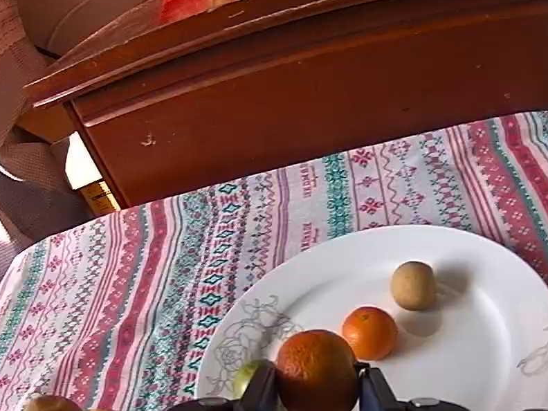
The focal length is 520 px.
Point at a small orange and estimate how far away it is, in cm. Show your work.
Position in the image: (369, 328)
Opposite edges: (356, 309), (386, 355)
Span in the image = sqrt((386 - 356)^2 + (355 - 309)^2) = 55 px
Real span ≈ 2.9 cm
Distance from the camera = focal length * real span / span in the image = 520 * 2.9 / 55 = 27.4 cm
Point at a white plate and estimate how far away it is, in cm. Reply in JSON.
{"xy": [488, 349], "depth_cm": 26.0}
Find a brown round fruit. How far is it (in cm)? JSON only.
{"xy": [315, 365], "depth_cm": 13.8}
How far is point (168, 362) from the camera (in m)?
0.327
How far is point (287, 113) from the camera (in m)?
0.421
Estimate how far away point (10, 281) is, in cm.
47.1
